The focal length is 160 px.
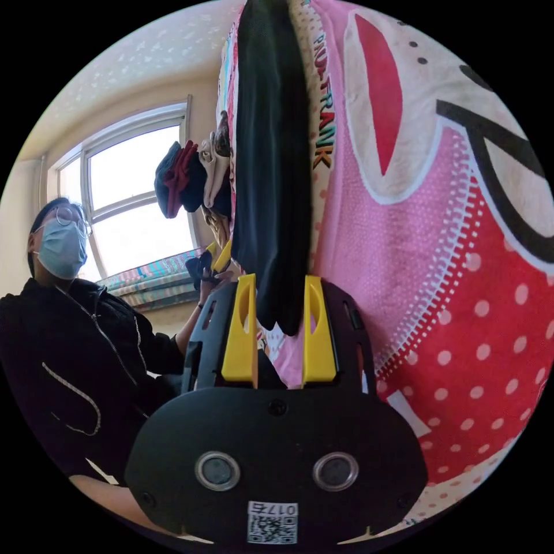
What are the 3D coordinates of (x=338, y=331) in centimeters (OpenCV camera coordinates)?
(3.1, 2.5, 7.6)

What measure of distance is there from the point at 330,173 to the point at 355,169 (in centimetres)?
2.5

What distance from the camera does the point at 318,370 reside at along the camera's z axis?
61 mm

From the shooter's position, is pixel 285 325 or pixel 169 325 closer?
pixel 285 325

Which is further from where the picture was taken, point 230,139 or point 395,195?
point 230,139

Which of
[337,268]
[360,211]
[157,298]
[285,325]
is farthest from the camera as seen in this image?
[157,298]

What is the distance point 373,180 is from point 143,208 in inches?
71.70

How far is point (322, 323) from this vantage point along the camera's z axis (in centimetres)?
8.0

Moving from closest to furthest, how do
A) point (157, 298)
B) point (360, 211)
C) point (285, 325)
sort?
1. point (360, 211)
2. point (285, 325)
3. point (157, 298)

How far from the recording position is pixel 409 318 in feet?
0.202

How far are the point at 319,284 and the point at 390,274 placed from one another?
47 mm

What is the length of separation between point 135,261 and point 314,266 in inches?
76.21

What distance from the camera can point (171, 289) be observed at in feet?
4.325

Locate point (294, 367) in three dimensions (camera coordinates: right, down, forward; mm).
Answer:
(20, 98, 171)

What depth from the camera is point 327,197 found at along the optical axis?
4.28 inches

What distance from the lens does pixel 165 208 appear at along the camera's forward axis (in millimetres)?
508

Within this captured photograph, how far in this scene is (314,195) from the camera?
4.81 inches

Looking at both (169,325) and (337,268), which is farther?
(169,325)

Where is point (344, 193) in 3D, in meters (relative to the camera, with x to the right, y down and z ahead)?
(0.045, -0.059, 0.093)

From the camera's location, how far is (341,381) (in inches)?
2.21

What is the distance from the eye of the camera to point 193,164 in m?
0.444

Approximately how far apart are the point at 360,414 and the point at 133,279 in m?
1.789

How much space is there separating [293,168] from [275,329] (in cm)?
19.0
